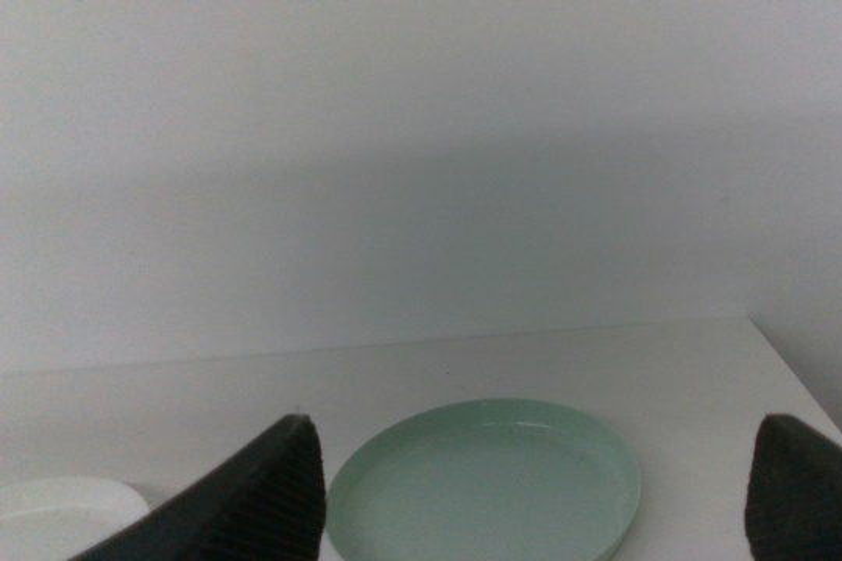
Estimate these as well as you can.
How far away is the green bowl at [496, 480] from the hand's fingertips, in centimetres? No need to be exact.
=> Roughly 35 cm
